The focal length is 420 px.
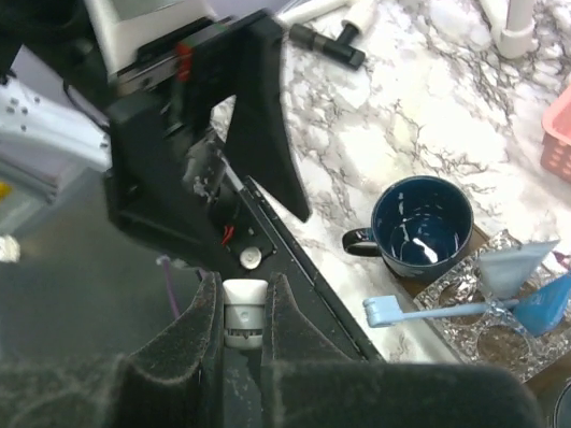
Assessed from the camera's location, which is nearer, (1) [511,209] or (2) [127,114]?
(2) [127,114]

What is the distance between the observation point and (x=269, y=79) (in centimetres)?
23.3

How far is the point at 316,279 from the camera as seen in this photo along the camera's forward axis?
20.49 inches

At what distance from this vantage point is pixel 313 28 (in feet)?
2.160

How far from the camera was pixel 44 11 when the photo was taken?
0.201 m

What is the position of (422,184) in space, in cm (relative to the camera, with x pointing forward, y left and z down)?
(40.9, -13.0, -2.8)

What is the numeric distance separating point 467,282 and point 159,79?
29.7 centimetres

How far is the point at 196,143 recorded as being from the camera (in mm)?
269

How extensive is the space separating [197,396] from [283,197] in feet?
0.736

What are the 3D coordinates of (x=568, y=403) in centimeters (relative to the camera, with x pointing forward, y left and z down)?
(33.5, -22.5, 15.1)

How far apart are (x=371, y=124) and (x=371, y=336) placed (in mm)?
274

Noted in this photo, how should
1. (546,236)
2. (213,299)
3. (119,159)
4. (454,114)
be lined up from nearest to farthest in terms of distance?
(213,299)
(119,159)
(546,236)
(454,114)

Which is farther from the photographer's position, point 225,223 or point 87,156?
point 225,223

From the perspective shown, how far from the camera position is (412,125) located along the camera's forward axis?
0.549 m

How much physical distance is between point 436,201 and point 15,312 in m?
0.646

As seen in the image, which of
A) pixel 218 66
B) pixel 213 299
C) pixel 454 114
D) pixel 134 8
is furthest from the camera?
pixel 454 114

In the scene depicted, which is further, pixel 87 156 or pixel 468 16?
pixel 468 16

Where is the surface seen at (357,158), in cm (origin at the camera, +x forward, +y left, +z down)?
(55.8, -9.4, -7.2)

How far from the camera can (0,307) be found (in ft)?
2.175

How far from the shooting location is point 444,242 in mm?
455

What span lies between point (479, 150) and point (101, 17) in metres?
0.457

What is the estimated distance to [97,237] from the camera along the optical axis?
64.8cm

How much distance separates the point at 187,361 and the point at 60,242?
0.690 metres
